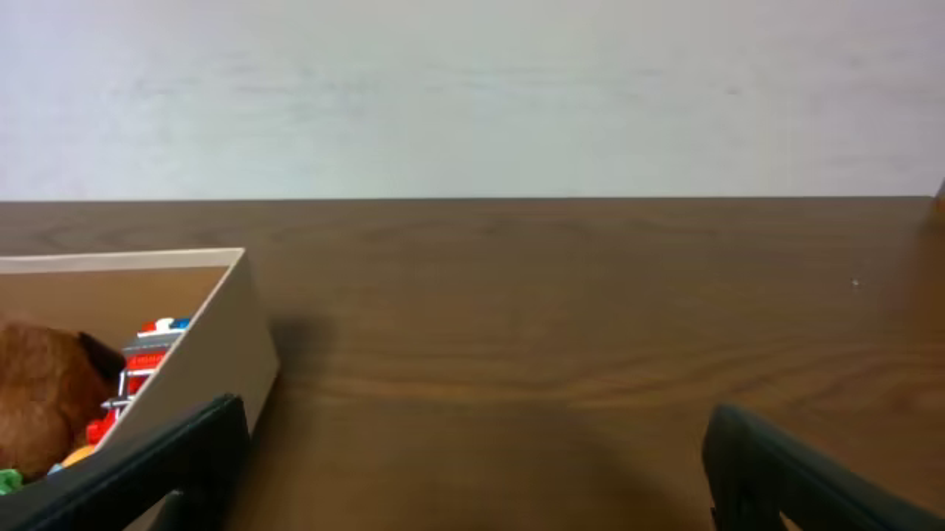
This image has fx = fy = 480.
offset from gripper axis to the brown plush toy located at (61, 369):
22.7 cm left / 9.2 cm down
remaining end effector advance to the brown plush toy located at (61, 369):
14.2 cm
